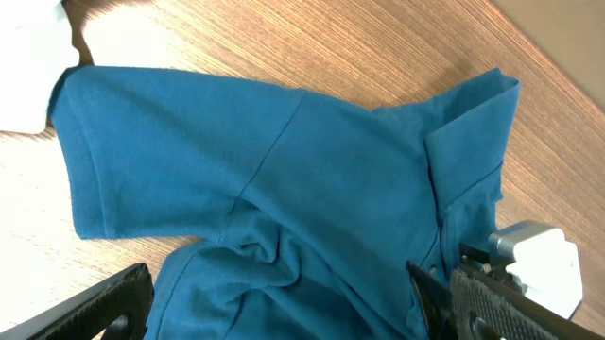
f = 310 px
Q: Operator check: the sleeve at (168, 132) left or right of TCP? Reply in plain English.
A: To grasp the sleeve at (168, 132), the jaws have to slide left.
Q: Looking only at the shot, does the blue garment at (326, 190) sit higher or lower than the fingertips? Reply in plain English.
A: The blue garment at (326, 190) is higher in the shot.
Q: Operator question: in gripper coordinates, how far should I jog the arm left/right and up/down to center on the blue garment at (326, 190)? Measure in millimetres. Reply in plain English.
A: In the tool frame, pointing the fingers straight at the blue garment at (326, 190) calls for a shift of 22 millimetres to the right and 69 millimetres down.
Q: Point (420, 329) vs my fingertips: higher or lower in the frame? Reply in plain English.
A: Point (420, 329) is lower in the frame.
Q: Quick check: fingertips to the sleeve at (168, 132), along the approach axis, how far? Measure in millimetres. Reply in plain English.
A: The sleeve at (168, 132) lies ahead of the gripper tips, along the gripper axis, by 161 millimetres.
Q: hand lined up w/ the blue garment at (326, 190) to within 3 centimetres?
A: No
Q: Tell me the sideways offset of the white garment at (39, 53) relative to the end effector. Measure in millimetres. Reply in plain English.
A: Lining my fingers up with the white garment at (39, 53) takes a sideways move of 196 millimetres to the left.
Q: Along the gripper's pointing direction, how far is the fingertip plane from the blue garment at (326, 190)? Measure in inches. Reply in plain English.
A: For the fingertips to be even with the blue garment at (326, 190), the arm must advance 6.9 inches.
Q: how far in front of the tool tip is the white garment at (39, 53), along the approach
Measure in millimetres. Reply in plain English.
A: Looking down the gripper's axis, the fingertips are behind the white garment at (39, 53) by 170 millimetres.
